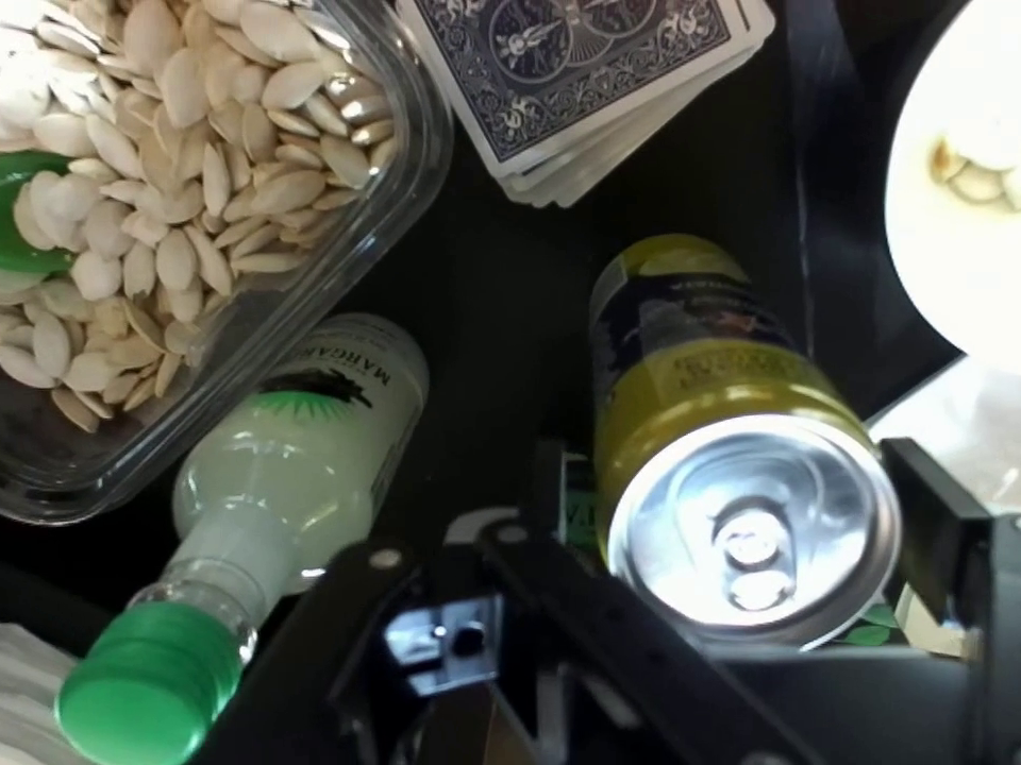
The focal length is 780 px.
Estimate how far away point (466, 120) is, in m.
0.24
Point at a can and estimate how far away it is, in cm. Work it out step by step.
Position in the image: (748, 529)
Edges: (600, 545), (820, 372)
Apparent size = √((820 - 600)² + (545 - 372)²) = 280 px
Actual size ≈ 5.5 cm
Distance from the camera = focal length × actual size / apparent size = 780 × 5.5 / 280 = 15.3 cm
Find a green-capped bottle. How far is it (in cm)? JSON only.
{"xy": [284, 476], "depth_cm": 18.6}
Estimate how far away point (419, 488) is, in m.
0.31
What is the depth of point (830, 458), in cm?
14.0
